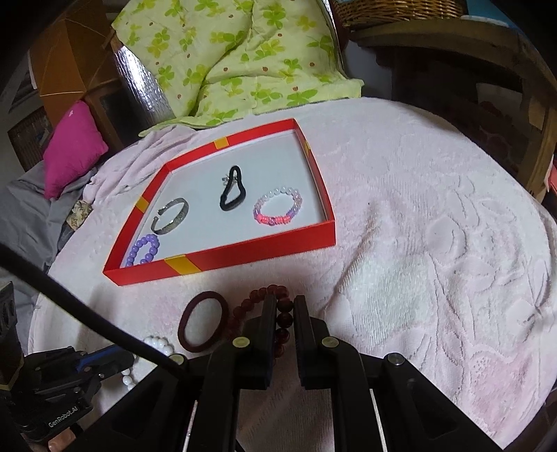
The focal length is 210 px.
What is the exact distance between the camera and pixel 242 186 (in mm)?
251

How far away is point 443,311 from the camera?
0.117 m

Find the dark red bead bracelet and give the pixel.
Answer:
(278, 296)

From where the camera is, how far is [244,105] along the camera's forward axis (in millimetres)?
578

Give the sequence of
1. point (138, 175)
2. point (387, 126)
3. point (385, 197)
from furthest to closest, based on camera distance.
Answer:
point (138, 175)
point (387, 126)
point (385, 197)

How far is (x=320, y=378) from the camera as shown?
0.067m

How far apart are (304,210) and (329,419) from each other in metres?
0.180

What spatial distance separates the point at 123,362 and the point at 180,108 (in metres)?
0.916

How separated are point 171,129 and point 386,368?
0.729 metres

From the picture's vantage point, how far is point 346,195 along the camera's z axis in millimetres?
219

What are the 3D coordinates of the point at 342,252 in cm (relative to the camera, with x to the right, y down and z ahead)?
(4.9, 0.6, 17.3)

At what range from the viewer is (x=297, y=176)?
0.247 meters

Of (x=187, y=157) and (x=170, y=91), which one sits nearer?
(x=187, y=157)

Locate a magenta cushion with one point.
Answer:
[75,146]

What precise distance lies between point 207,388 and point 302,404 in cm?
8.3

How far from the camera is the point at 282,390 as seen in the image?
114mm

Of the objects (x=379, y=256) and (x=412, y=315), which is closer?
(x=412, y=315)

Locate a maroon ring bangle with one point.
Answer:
[204,321]

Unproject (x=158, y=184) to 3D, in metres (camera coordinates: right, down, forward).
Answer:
(-0.226, -0.110, 0.332)

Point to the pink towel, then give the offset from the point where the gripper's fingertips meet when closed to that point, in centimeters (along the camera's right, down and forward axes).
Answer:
(434, 243), offset (13.3, -3.8, 2.4)

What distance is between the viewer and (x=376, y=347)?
0.118 m

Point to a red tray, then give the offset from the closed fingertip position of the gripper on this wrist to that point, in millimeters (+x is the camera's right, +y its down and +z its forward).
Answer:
(243,250), offset (-32, -32, 41)
